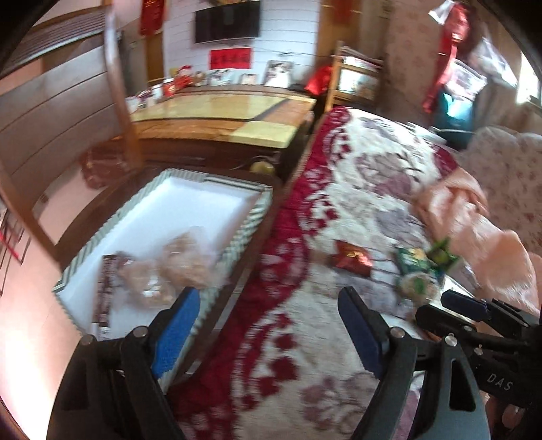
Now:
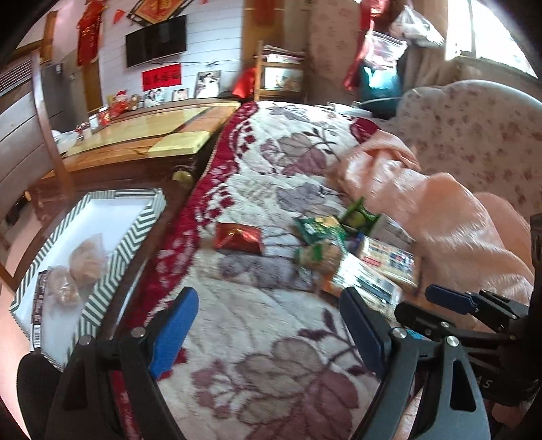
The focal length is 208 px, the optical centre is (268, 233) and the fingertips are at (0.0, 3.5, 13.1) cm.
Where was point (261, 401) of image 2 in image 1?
[358, 414]
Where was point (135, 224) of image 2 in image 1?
[244, 223]
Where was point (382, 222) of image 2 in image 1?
[459, 264]
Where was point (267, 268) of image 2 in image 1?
[375, 293]
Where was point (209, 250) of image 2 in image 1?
[322, 265]
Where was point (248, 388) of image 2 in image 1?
[350, 402]
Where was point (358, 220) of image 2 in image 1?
[442, 258]
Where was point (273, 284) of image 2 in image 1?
[380, 309]
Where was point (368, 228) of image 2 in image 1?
[447, 266]
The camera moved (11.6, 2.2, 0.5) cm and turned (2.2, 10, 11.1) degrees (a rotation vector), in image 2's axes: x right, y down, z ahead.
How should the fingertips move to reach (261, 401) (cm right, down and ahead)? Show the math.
Same point in image 1: (358, 414)
Lens distortion: too large to triangulate
Estimated depth ≈ 15.2 cm
Right of the camera ≈ -0.7 cm
Down from the camera ≈ 16.2 cm
From the fingertips = (right, down, depth) − fingertips = (-0.7, 16.2, 15.2) − (0.0, 3.5, 13.1) = (-0.7, 12.7, 2.1) cm
Would the fingertips close on that exact spot? no
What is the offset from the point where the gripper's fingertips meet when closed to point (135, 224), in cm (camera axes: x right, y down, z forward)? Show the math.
Same point in image 1: (244, 223)
Lens distortion: too large to triangulate
Estimated depth ≈ 25.6 cm
Right of the camera ≈ -19.1 cm
Down from the camera ≈ -1.4 cm
From the fingertips = (right, down, depth) − fingertips = (-19.1, -1.4, 25.6) − (0.0, 3.5, 13.1) = (-19.1, -4.9, 12.5) cm
Would the fingertips close on that exact spot? no
